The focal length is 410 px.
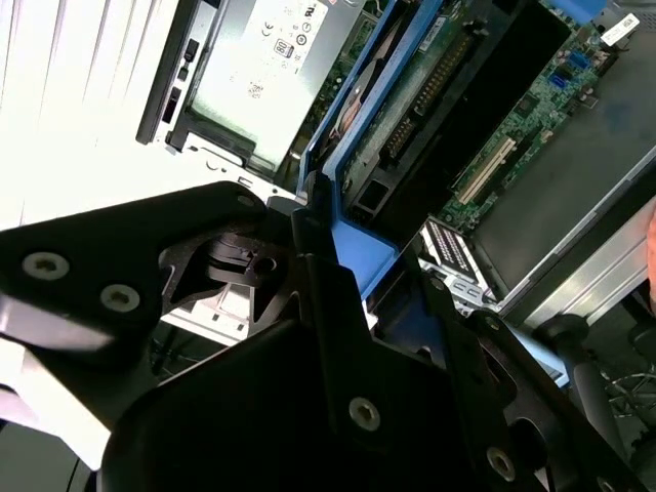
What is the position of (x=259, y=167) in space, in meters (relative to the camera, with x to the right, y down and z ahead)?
(-0.052, -0.059, 0.314)

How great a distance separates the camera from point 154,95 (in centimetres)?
27.5

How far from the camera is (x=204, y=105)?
0.290 metres

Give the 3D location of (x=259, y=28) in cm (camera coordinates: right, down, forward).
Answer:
(-4.4, -14.2, 26.4)

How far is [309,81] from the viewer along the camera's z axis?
281 mm

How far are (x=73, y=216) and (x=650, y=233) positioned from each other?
62.5 cm

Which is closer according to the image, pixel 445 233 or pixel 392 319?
pixel 392 319

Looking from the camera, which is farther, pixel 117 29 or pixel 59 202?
pixel 59 202

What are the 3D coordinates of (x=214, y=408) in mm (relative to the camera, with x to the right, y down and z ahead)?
(-17, 25, 62)

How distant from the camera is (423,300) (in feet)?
0.382

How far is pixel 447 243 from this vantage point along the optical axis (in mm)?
446

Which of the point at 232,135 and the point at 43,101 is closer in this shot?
the point at 232,135

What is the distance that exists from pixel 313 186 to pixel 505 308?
29.0 cm

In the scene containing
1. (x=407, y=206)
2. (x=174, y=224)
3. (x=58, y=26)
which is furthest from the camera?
(x=58, y=26)

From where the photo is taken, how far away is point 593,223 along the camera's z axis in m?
0.321

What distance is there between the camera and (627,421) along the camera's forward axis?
5.511 feet

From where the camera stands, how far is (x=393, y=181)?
125mm

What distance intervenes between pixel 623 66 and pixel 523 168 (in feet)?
0.422

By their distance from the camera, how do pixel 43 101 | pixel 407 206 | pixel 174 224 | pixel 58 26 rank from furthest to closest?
pixel 43 101 → pixel 58 26 → pixel 407 206 → pixel 174 224

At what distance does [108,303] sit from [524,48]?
11.0 cm

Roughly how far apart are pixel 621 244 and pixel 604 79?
0.236 m

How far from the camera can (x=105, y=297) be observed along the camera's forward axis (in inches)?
2.61

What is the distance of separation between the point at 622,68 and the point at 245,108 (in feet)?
1.202
